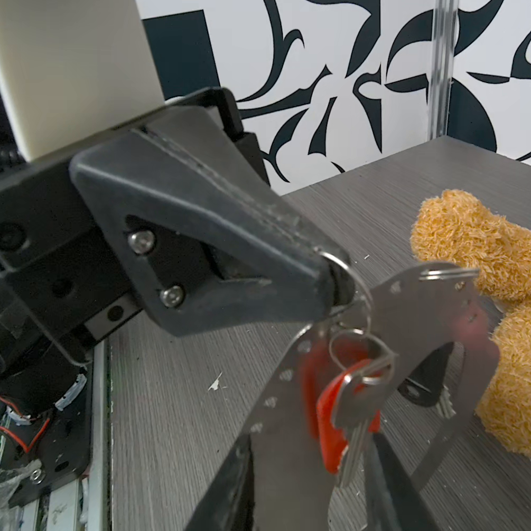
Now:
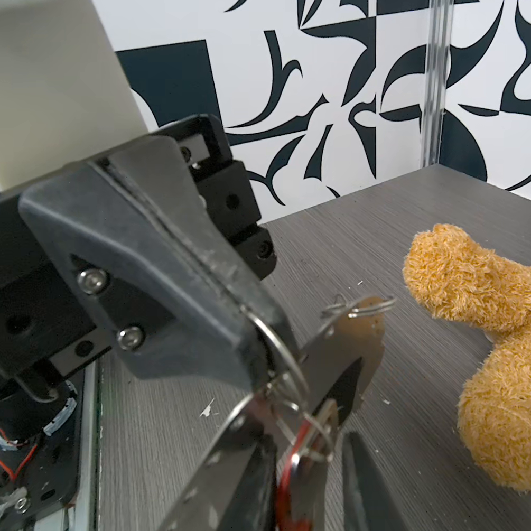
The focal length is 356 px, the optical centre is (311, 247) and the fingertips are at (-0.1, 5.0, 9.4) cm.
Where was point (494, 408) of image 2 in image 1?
[505, 374]
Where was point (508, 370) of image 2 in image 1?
[519, 337]
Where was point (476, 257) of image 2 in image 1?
[486, 223]
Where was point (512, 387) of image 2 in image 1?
[523, 353]
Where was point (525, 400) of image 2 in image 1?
out of view
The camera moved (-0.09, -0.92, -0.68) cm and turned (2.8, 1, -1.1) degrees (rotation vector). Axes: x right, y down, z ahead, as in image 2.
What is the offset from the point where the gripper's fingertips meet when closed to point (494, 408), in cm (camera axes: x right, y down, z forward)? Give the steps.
Match in image 1: (505, 374)
Lens distortion: small, but non-square pixels can throw off triangulation
Depth by eye: about 24.4 cm
Right of the camera: about 12.6 cm
Down from the camera: about 10.4 cm
From the fingertips = (right, down, depth) - fingertips = (12.6, 10.4, 24.4) - (-0.1, 5.0, 9.4) = (12.7, 5.4, 15.0) cm
Is that point where the fingertips would close? no
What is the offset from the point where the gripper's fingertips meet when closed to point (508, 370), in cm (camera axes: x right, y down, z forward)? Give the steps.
Match in image 1: (519, 337)
Lens distortion: small, but non-square pixels can throw off triangulation
Depth by eye: about 26.4 cm
Right of the camera: about 14.6 cm
Down from the camera: about 8.6 cm
From the fingertips = (right, down, depth) - fingertips = (14.6, 8.6, 26.4) - (-0.1, 5.0, 9.4) = (14.7, 3.6, 17.0) cm
Is that point where the fingertips would close? no
